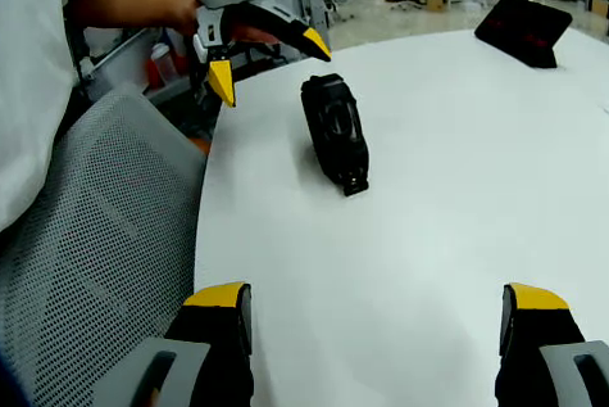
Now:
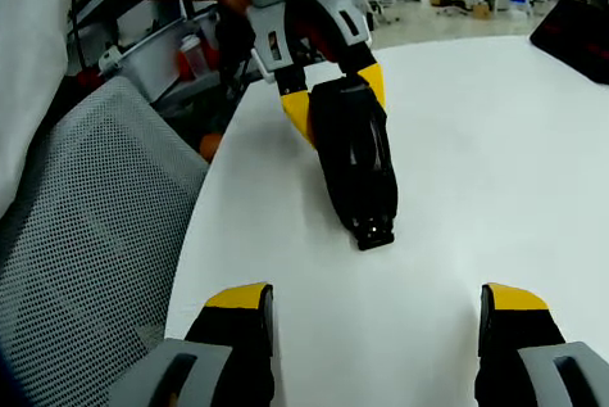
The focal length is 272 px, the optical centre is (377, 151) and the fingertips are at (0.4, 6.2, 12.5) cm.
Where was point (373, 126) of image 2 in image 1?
[349, 106]
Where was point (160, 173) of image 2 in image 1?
[168, 165]
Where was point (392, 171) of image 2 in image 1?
[367, 141]
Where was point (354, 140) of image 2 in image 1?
[337, 115]
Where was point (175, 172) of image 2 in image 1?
[180, 163]
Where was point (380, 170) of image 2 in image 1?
[358, 139]
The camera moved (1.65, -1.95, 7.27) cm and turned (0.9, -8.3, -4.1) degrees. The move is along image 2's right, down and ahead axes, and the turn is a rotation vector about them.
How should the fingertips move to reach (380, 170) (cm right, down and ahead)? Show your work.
Match in image 1: (358, 139)
Lens distortion: small
Corrected for the turn = (358, 139) rotated by (-0.9, 8.3, 4.1) degrees = (398, 143)
Shift in y = 143 - 170 = -27 px
Pixels from centre = 143 - 151 = -8 px
Depth = (focal length * move down - pixels from centre * move ahead) / shift = (272 * (-1.95) - (-8) * 7.27) / (-27) = (-530.4 - (-58.16)) / (-27) = -472.24 / (-27) = 17.5 cm
Right of the camera = (x - centre x) * depth / focal length = (380 - 377) * 17.5 / 272 = 0.2 cm
Down from the camera = (y - centre y) * depth / focal length = (170 - 151) * 17.5 / 272 = 1.2 cm
From the fingertips = (right, down, depth) - fingertips = (0.2, 1.2, 17.5) - (0.4, 6.2, 12.5) = (-0.2, -5.0, 5.0) cm
Would closing now pinch that exact spot? no
